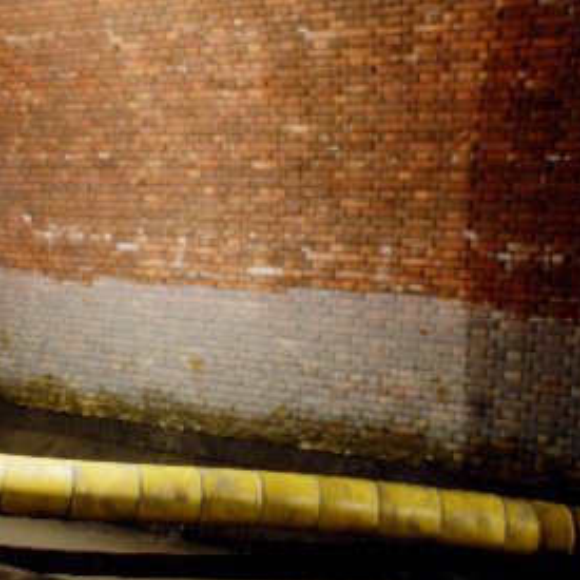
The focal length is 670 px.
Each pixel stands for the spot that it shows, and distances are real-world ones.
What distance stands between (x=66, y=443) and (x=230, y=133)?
12.5 feet

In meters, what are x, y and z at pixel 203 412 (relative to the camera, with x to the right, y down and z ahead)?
(-0.97, 1.33, 7.25)

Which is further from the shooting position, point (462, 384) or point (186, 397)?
point (186, 397)

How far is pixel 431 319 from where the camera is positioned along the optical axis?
6891 mm

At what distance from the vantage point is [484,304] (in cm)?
681

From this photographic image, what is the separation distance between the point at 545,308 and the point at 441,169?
1.61 meters

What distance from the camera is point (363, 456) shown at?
6897 mm

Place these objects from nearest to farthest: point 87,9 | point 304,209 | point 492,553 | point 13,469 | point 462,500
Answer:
point 13,469 < point 462,500 < point 492,553 < point 87,9 < point 304,209

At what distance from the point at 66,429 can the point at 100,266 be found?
1917 mm

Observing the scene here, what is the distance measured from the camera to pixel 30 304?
25.5 ft

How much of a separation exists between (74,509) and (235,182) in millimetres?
3910

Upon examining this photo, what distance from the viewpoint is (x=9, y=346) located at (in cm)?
779

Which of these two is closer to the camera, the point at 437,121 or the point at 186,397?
the point at 437,121

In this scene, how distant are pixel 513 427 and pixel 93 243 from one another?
15.8 feet

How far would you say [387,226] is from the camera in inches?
275

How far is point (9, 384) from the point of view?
25.4 ft

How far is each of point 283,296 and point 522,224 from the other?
235 cm

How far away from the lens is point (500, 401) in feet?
22.0

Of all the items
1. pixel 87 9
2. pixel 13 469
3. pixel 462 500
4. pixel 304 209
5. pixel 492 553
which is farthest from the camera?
pixel 304 209

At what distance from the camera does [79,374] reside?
758 centimetres

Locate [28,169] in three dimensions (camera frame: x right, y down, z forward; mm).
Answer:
(-3153, -1442, 7719)

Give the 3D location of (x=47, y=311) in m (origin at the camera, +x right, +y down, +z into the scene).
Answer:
(-2.93, 0.25, 7.73)

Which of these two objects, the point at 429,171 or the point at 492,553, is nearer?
the point at 492,553
